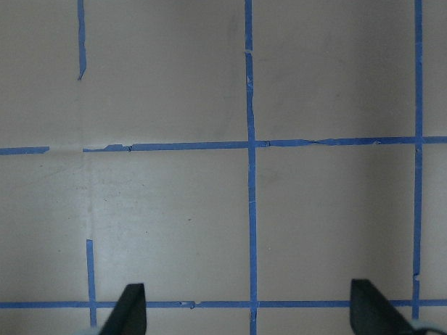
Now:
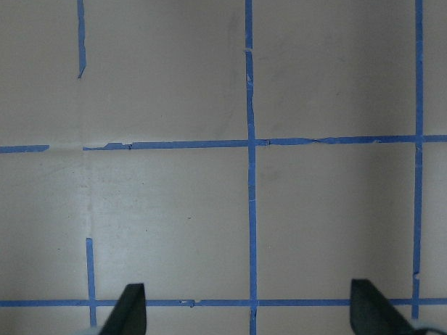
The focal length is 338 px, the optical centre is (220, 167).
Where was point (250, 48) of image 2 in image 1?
[250, 50]
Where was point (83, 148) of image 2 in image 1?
[84, 149]
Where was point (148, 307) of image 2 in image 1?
[148, 309]
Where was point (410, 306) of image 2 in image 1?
[410, 307]
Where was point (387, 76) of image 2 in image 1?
[387, 77]
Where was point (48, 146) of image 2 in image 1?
[48, 148]
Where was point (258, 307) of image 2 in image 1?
[258, 309]
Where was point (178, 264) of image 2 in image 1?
[178, 265]
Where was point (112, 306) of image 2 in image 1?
[112, 307]
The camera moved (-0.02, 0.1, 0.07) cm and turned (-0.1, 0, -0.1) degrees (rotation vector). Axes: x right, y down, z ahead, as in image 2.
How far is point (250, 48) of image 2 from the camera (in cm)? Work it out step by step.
Match in image 1: (250, 50)
Lens distortion: small
With the camera's turn undone = (250, 50) rotated by (0.1, 0, 0.1) degrees = (250, 49)
Disparity in y = 49 - 48 = 1 px, too small to triangulate
Depth by eye ~ 48.1 cm
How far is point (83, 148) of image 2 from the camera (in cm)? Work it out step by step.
Match in image 1: (84, 149)
Lens distortion: small
With the camera's turn undone = (84, 149) rotated by (0.1, 0, 0.1) degrees = (84, 148)
Disparity in x = 84 - 83 = 1 px, too small to triangulate
Depth by eye ~ 50.4 cm
